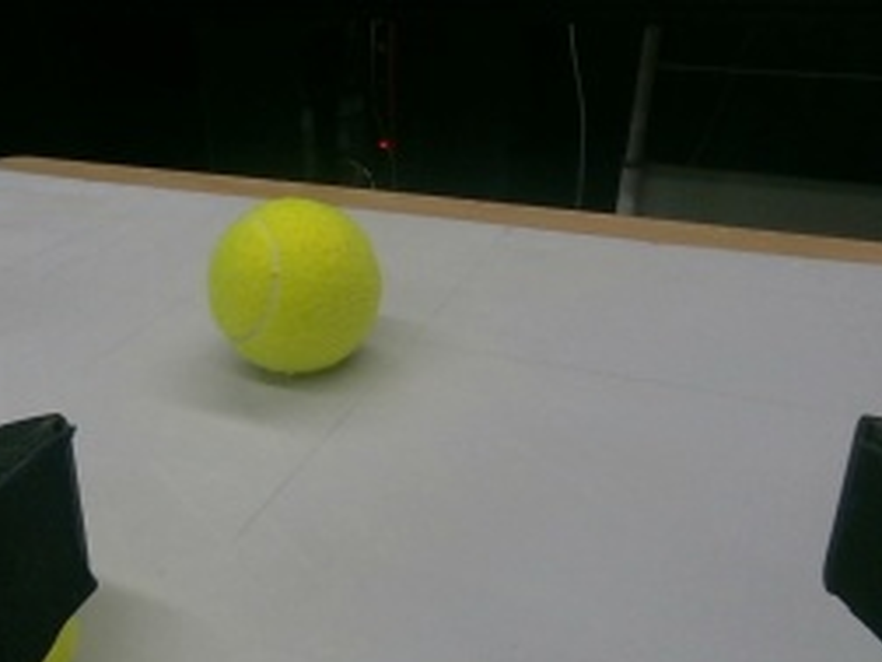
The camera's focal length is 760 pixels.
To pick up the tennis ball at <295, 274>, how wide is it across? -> About 6.1 centimeters.
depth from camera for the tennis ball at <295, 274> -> About 26.3 centimeters.
